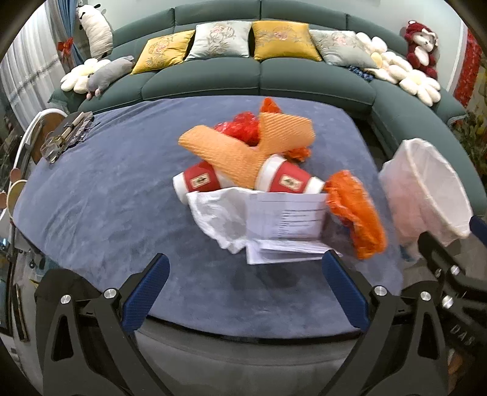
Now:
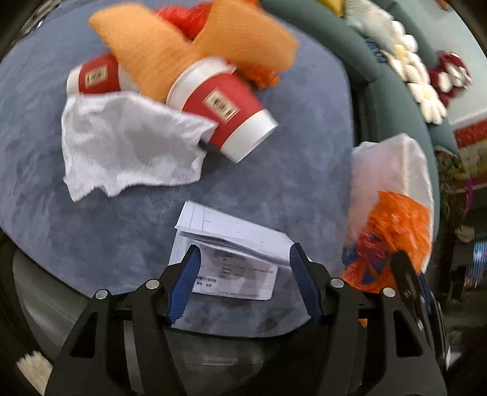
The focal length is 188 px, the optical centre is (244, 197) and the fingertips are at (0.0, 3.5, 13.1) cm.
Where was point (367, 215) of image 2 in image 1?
[405, 213]
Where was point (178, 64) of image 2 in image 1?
[255, 165]
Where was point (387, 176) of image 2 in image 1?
[404, 178]
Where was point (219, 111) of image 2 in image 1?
[290, 186]
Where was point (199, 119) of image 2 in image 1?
[282, 194]
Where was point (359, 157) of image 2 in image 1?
[385, 177]
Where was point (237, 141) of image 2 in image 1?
[307, 199]
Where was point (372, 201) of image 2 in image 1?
[403, 202]
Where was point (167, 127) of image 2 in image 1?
[264, 203]
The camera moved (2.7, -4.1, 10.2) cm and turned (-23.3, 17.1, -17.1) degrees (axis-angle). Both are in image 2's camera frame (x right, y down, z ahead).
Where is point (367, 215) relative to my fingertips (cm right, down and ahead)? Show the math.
Match in image 1: (405, 213)
Lens distortion: too large to triangulate
Estimated depth ≈ 22.6 cm
Right of the camera ≈ 17.7 cm
Down from the camera ≈ 2.6 cm
Offset = (right, down, depth) - fingertips = (17.7, 2.6, 22.6) - (0.0, 3.5, 13.1) = (17.7, -0.9, 9.5) cm
Is that point where the fingertips would close? no
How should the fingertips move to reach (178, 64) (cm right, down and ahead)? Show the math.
Match in image 1: (255, 165)
Lens distortion: too large to triangulate
Estimated depth ≈ 12.3 cm
Right of the camera ≈ -5.6 cm
Down from the camera ≈ -11.3 cm
Offset = (right, down, depth) - fingertips = (-5.6, -11.3, 12.3) - (0.0, 3.5, 13.1) = (-5.6, -14.8, -0.8) cm
Is that point where the fingertips would close? no
